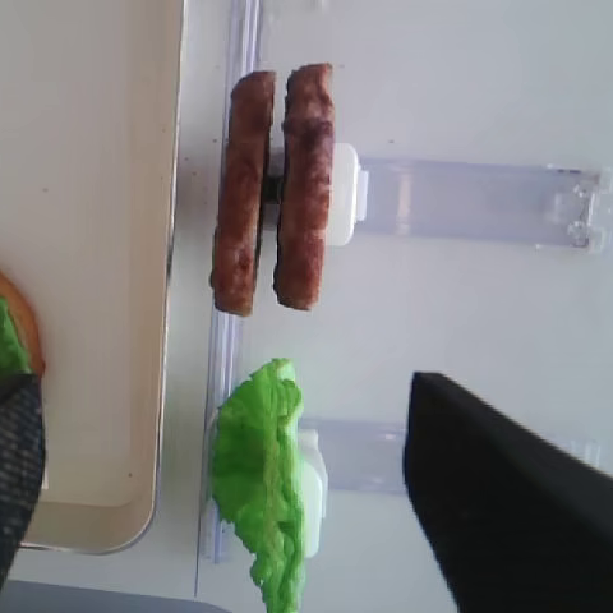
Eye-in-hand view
I need to point straight at the lettuce leaf at (254, 462). How much left/right, how much up/down? Tell me briefly.
Roughly 1.5 centimeters right and 11.6 centimeters down.
Along the gripper's axis, how far is the lettuce leaf at (254, 462) ahead of the jaws? Tell me briefly.
Something like 13.5 centimeters.
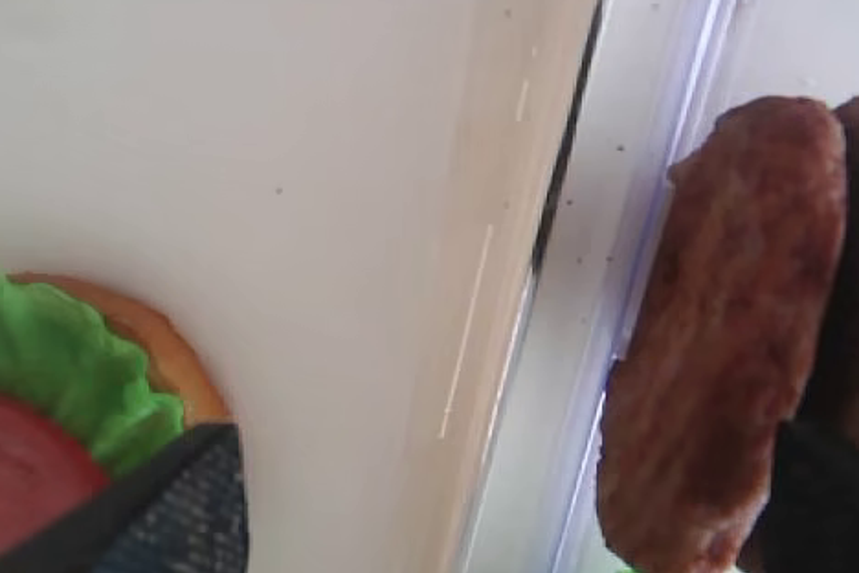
I need to point straight at the meat patty at (716, 364). How much left/right, how much up/down? Tell me briefly.
Roughly 3.1 centimeters right and 1.1 centimeters up.
Along the gripper's axis, how far is the meat patty at (716, 364) ahead of the jaws? Tell me briefly.
Something like 1.3 centimeters.
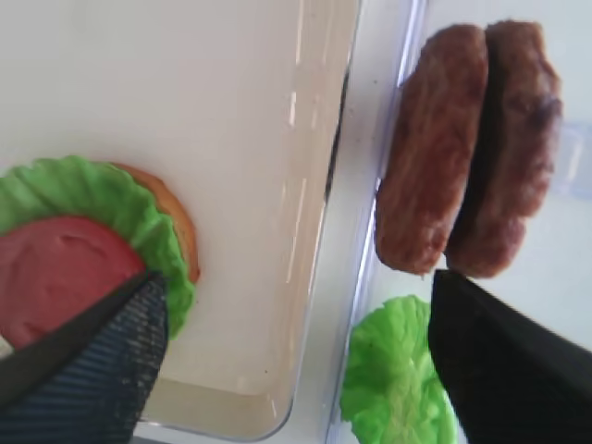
I need to point straight at the lettuce leaf at (395, 402). How much left/right, how much up/down? Tell me briefly.
Roughly 4.8 centimeters right and 10.3 centimeters down.
Along the gripper's axis, how far is the lettuce leaf at (395, 402) ahead of the jaws? Tell me briefly.
Something like 6.7 centimeters.
